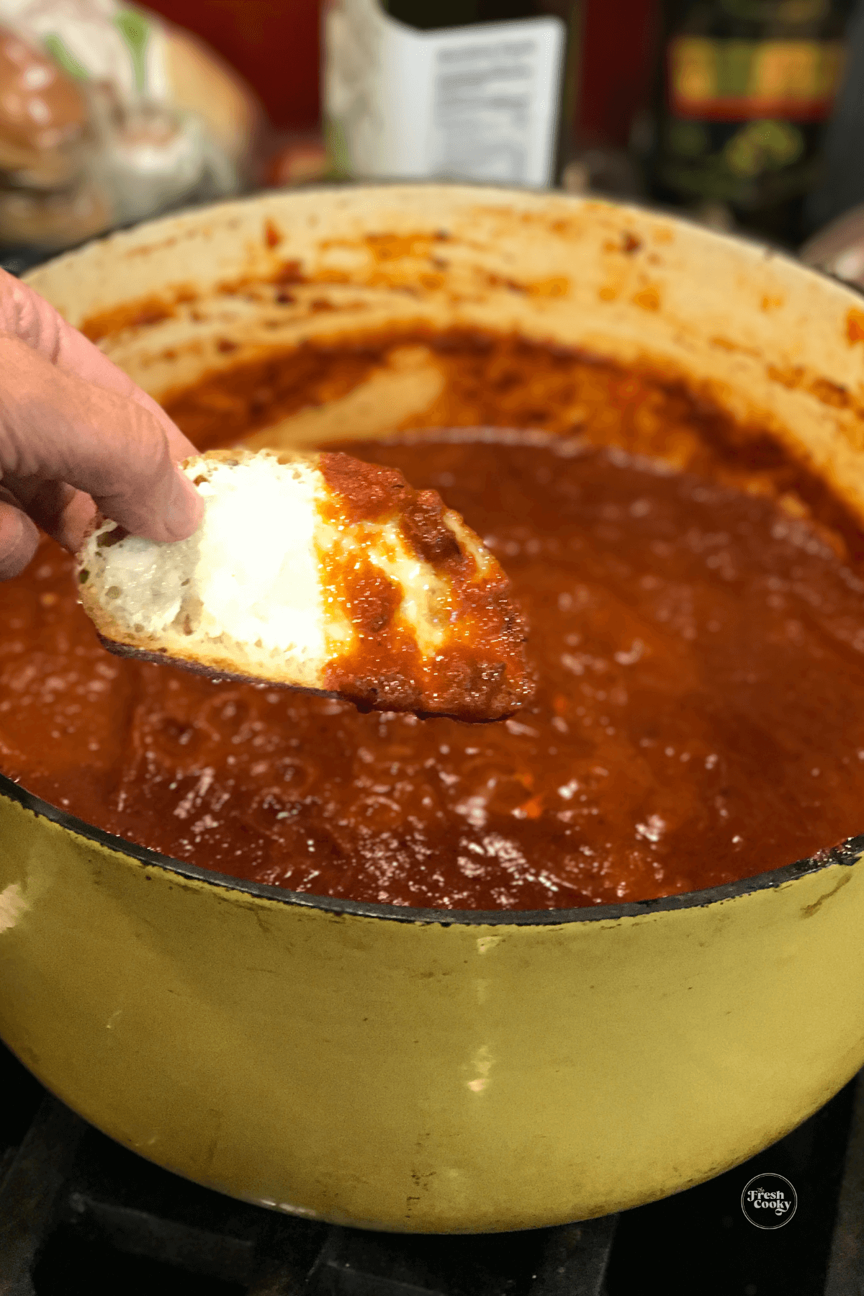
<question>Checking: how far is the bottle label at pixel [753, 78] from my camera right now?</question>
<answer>about 77 centimeters</answer>
